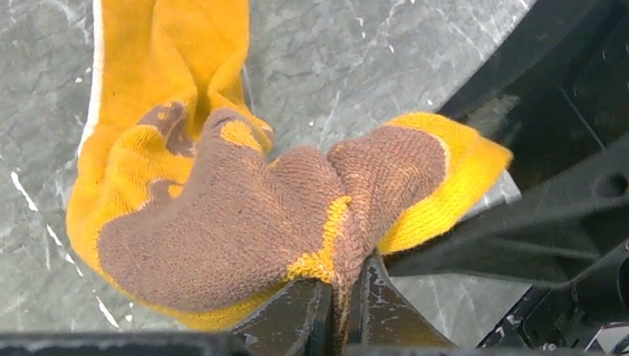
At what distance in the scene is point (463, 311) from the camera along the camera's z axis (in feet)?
1.386

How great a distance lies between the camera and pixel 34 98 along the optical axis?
1.184 ft

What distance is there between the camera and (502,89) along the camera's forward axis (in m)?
0.165

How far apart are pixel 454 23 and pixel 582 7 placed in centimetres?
40.4

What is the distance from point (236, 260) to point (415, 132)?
0.215ft

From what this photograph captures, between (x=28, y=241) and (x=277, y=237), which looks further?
(x=28, y=241)

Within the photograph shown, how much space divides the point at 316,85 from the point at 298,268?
1.141ft

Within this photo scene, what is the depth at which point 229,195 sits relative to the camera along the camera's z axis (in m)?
0.125

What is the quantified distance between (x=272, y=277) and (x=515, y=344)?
1.302 ft

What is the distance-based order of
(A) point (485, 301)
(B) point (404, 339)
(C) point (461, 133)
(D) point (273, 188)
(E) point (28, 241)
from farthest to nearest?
(A) point (485, 301) → (E) point (28, 241) → (C) point (461, 133) → (D) point (273, 188) → (B) point (404, 339)

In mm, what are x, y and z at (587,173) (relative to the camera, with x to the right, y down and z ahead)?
(84, -2, 140)

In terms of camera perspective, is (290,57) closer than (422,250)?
No

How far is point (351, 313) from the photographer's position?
0.091 meters

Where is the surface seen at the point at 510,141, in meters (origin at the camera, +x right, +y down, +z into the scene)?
(0.079, -0.015, 0.187)

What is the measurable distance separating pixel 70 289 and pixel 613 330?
1.659 feet

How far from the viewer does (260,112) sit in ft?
1.367

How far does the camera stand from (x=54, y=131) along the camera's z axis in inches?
14.11

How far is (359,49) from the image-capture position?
18.60 inches

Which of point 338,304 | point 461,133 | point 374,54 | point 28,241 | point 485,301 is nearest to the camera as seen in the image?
point 338,304

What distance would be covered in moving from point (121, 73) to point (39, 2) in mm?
78

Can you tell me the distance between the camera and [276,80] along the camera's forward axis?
0.431 m

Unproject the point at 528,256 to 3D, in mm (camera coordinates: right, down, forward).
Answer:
(81, 29, 172)

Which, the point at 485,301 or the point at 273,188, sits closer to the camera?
the point at 273,188
